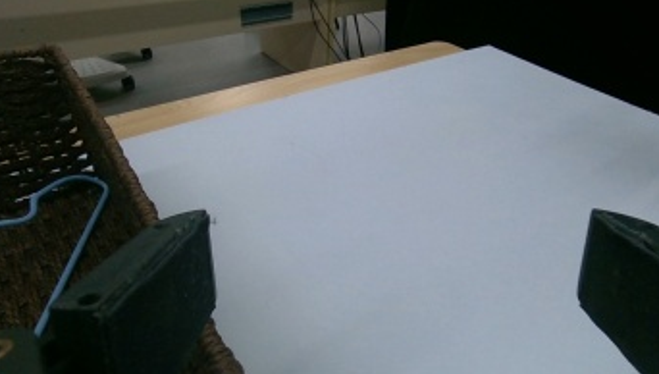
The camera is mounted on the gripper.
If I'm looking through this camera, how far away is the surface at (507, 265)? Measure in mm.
Its depth is about 313 mm.
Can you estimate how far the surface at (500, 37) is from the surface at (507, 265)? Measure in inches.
Straight line: 38.6 in.
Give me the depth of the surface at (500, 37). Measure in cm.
111.5 cm.
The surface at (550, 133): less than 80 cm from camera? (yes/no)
yes
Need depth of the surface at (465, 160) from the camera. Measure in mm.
425 mm.
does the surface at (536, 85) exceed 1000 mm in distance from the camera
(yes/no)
no
